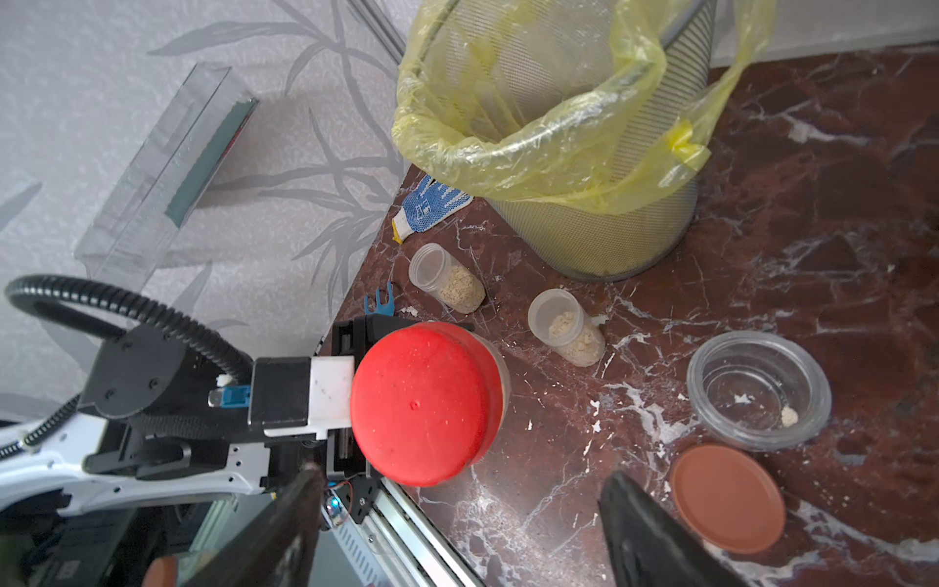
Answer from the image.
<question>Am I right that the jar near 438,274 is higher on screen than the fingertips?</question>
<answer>Yes</answer>
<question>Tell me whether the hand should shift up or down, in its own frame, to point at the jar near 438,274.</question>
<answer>Down</answer>
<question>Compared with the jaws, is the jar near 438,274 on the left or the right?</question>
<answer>Left</answer>
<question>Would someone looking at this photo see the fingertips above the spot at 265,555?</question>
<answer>Yes</answer>
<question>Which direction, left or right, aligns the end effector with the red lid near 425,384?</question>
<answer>Left</answer>
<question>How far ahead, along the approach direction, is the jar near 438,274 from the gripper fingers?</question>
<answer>Approx. 14.0 in</answer>
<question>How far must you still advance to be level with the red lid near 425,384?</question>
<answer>Approx. 1.9 in</answer>
